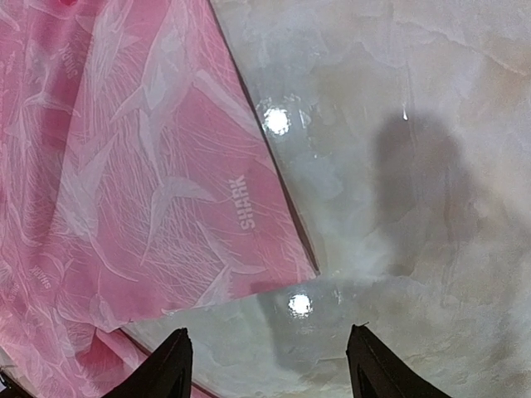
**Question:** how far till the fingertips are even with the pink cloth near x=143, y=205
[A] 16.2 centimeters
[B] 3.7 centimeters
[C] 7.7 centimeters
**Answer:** [C]

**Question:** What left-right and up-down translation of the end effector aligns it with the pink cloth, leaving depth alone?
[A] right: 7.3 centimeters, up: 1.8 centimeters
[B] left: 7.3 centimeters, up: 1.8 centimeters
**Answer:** [B]

